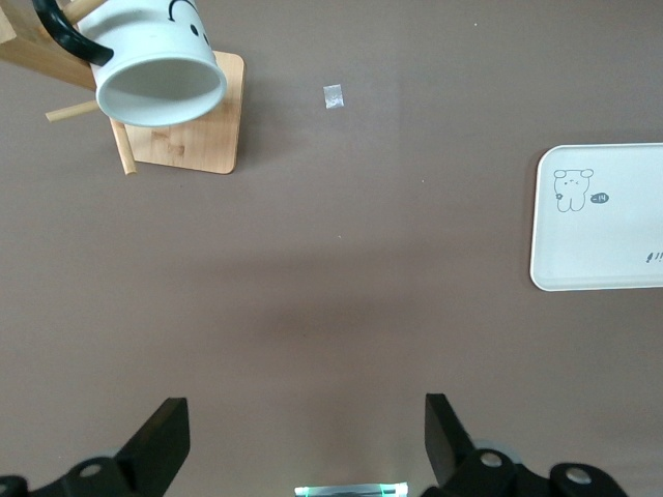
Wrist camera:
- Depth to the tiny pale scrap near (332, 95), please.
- 56 cm
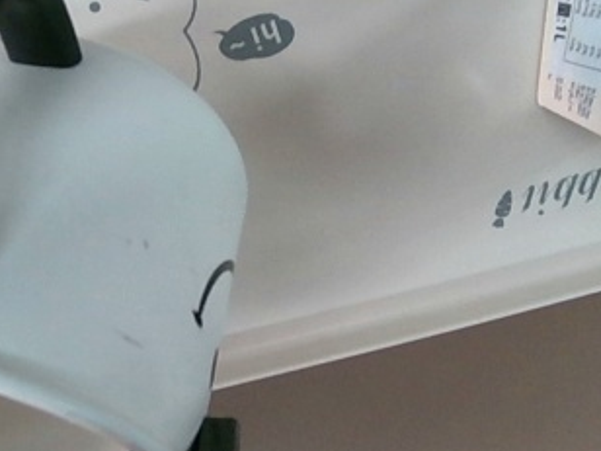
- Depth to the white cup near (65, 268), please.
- 12 cm
